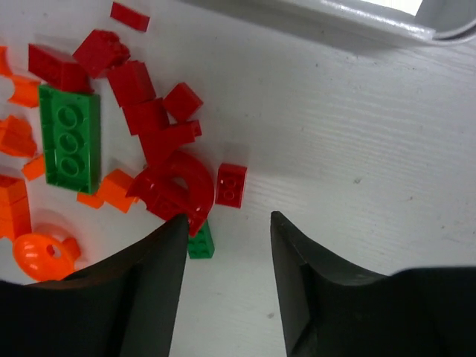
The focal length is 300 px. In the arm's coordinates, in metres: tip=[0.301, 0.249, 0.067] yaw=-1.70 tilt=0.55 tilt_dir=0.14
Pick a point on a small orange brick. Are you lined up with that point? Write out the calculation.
Small orange brick: at (33, 169)
Spot straight below the gripper: (238, 196)
Offset right in the image ≈ -0.140 m
Offset up in the image ≈ 0.011 m
Image right, in the arm's axes = (cos(yaw), sin(yaw)) = (cos(-1.70), sin(-1.70)) = (-0.129, -0.992)
Image up, in the arm's axes = (-sin(yaw), cos(yaw)) = (0.992, -0.129)
Move = offset right · image right + offset up · image up = -0.140 · (-0.129, -0.992) + 0.011 · (0.992, -0.129) = (0.029, 0.137) m
New position = tip + move = (0.301, 0.249) + (0.029, 0.137) = (0.330, 0.386) m
Distance to move = √(0.029² + 0.137²) = 0.140 m
Lined up (within 0.02 m)? 0.140 ≥ 0.02, so no
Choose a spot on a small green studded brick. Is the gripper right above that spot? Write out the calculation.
Small green studded brick: at (201, 247)
Spot straight below the gripper: (238, 196)
Offset right in the image ≈ -0.026 m
Offset up in the image ≈ -0.040 m
Image right, in the arm's axes = (cos(yaw), sin(yaw)) = (cos(-1.70), sin(-1.70)) = (-0.129, -0.992)
Image up, in the arm's axes = (-sin(yaw), cos(yaw)) = (0.992, -0.129)
Move = offset right · image right + offset up · image up = -0.026 · (-0.129, -0.992) + (-0.040) · (0.992, -0.129) = (-0.036, 0.031) m
New position = tip + move = (0.301, 0.249) + (-0.036, 0.031) = (0.265, 0.280) m
Distance to move = √((-0.036)² + 0.031²) = 0.048 m
Lined up (within 0.02 m)? 0.048 ≥ 0.02, so no
